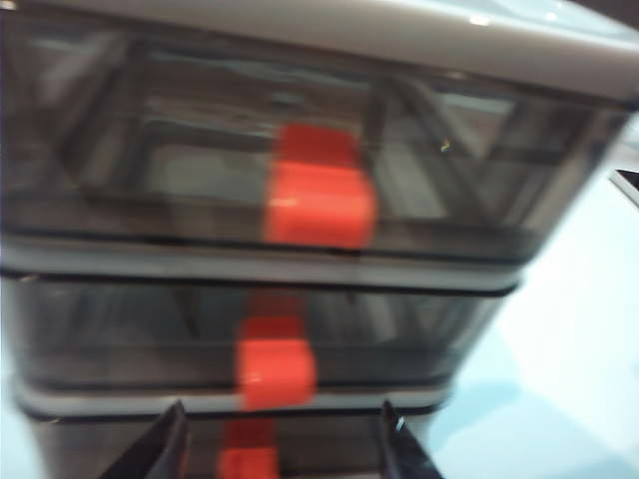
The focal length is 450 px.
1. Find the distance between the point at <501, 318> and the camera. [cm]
26.7 cm
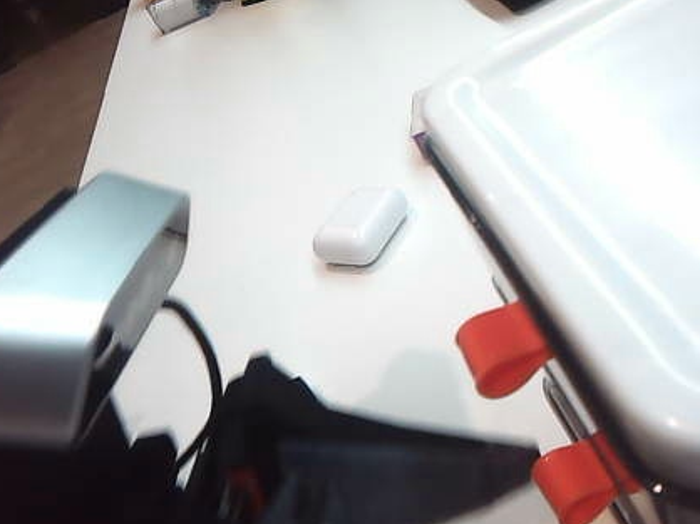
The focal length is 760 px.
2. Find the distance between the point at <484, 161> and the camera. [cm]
15.4 cm
